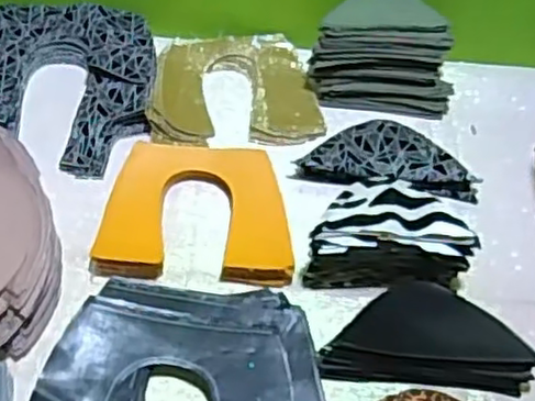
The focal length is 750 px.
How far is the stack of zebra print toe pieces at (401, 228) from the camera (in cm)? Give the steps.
Opposite edges: (309, 241), (480, 239)
True span ≈ 13.5 cm
Apparent span = √((480 - 309)² + (241 - 239)²) = 171 px
Distance = focal length × true span / apparent span = 750 × 13.5 / 171 = 59.2 cm
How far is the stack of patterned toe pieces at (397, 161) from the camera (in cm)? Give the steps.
Opposite edges: (294, 163), (477, 189)
True span ≈ 16.8 cm
Apparent span = √((477 - 294)² + (189 - 163)²) = 185 px
Distance = focal length × true span / apparent span = 750 × 16.8 / 185 = 68.1 cm
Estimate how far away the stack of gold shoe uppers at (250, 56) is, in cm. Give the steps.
Opposite edges: (146, 114), (322, 114)
True span ≈ 17.1 cm
Apparent span = 322 - 146 = 176 px
Distance = focal length × true span / apparent span = 750 × 17.1 / 176 = 72.9 cm
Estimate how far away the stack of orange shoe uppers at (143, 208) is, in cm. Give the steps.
Opposite edges: (90, 250), (295, 263)
True span ≈ 17.3 cm
Apparent span = √((295 - 90)² + (263 - 250)²) = 205 px
Distance = focal length × true span / apparent span = 750 × 17.3 / 205 = 63.3 cm
